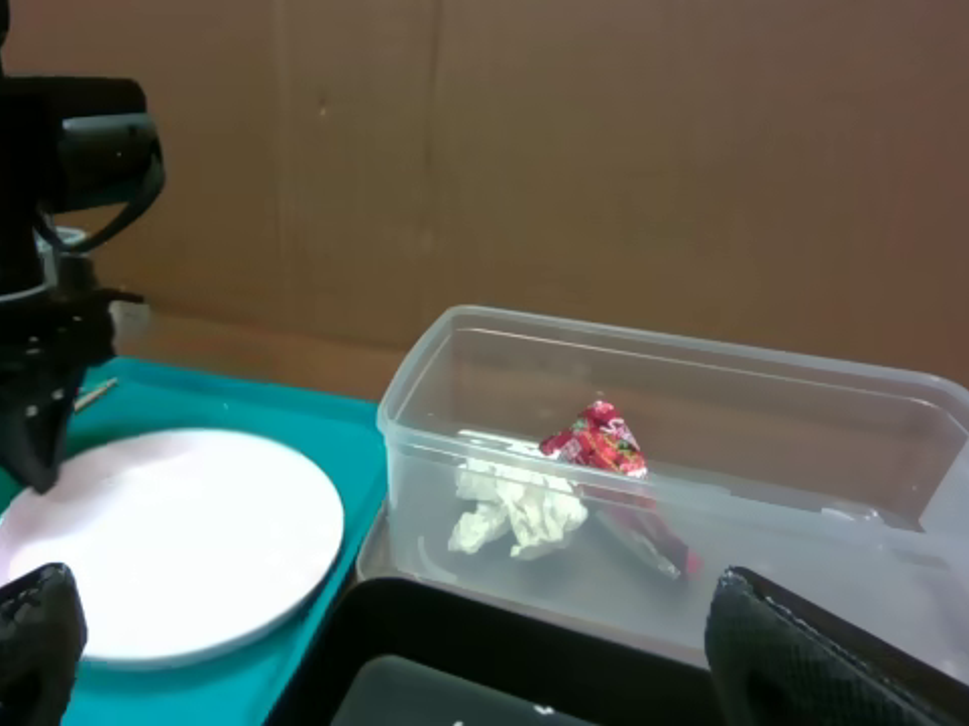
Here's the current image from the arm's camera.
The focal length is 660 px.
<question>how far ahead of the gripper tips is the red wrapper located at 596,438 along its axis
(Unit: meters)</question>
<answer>About 0.29 meters.</answer>
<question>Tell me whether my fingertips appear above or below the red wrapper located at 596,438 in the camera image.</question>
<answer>In the camera image, the fingertips are below the red wrapper located at 596,438.</answer>
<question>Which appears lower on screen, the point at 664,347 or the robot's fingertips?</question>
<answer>In the picture, the robot's fingertips appear lower than the point at 664,347.</answer>
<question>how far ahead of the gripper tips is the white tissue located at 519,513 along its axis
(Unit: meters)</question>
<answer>About 0.18 meters.</answer>
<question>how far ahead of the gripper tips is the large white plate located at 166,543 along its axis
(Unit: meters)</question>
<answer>About 0.22 meters.</answer>
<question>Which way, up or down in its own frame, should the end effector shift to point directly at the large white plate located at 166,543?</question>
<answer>Shift down.</answer>
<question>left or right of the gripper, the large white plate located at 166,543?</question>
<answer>I'm going with left.</answer>
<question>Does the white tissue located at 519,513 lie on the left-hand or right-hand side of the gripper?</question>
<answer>Easy: right.</answer>
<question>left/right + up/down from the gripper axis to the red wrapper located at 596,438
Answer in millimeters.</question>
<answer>Shift 130 millimeters right and 151 millimeters down.</answer>
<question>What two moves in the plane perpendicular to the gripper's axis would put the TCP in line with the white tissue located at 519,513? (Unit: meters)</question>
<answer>Move 0.06 meters right and 0.12 meters down.</answer>
